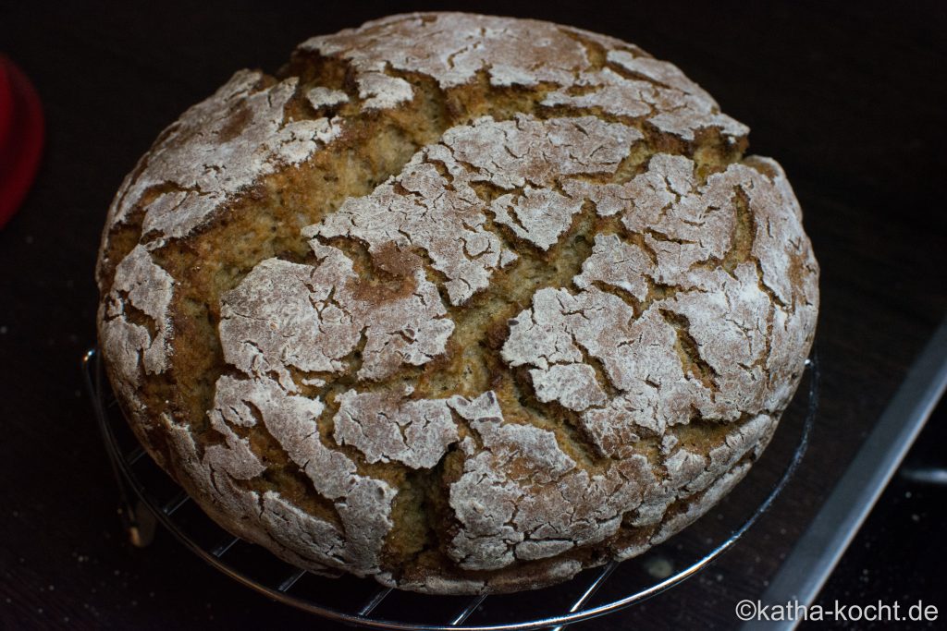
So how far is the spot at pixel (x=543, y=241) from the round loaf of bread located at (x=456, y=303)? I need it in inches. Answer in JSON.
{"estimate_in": 1.5}

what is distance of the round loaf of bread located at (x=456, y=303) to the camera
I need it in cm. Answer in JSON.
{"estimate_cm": 43.2}

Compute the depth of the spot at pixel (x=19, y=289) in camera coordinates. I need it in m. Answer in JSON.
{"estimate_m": 0.578}

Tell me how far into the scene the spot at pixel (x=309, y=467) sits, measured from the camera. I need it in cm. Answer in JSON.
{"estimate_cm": 42.5}

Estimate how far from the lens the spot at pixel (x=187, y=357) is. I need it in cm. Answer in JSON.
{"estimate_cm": 43.7}

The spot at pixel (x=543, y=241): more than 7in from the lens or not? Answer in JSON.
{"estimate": true}

